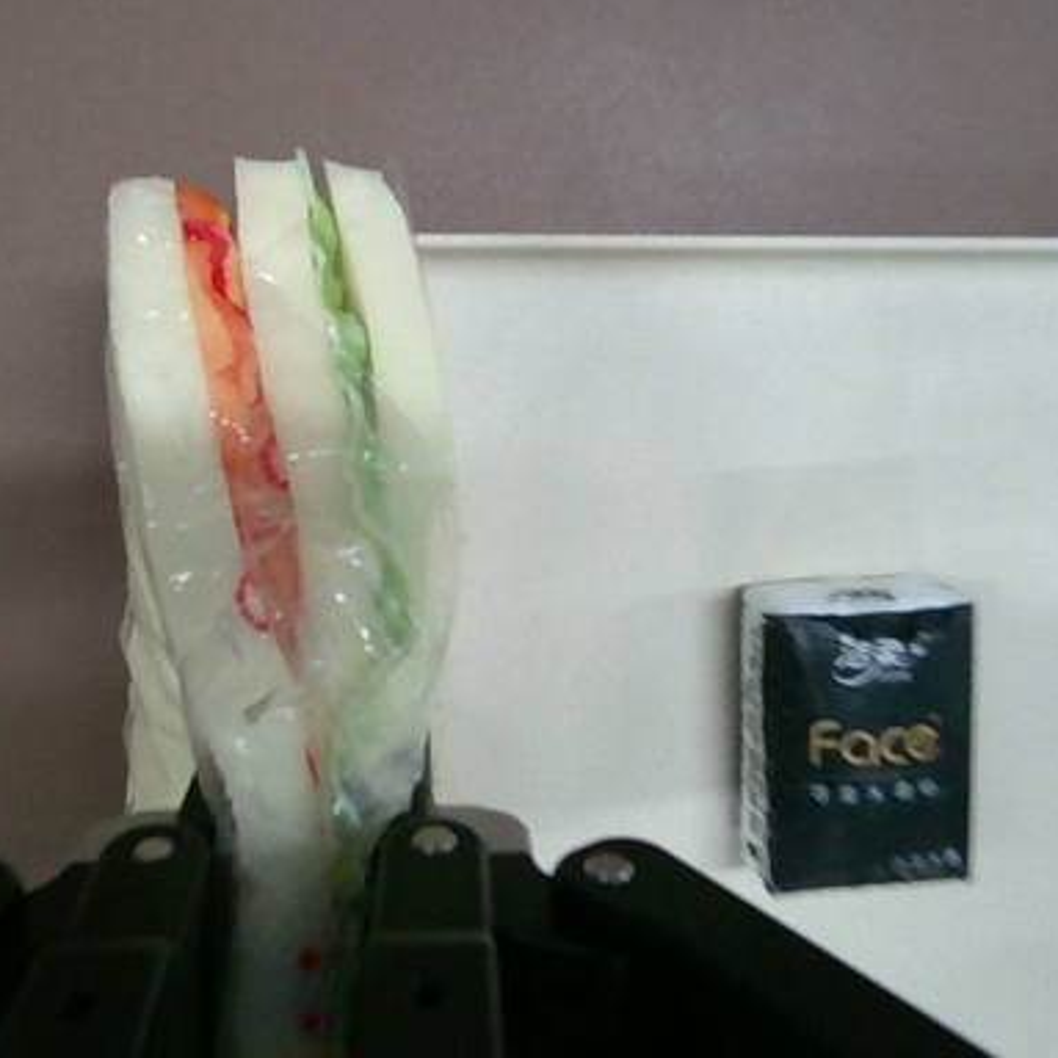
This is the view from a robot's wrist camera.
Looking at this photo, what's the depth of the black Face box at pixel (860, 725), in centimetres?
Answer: Approximately 26.9 centimetres.
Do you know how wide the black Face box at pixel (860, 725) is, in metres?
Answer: Roughly 0.057 metres.
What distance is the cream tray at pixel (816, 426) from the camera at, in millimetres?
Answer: About 288 millimetres.
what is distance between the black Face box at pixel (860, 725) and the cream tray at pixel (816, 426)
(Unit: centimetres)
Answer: Best guess: 7.7 centimetres.
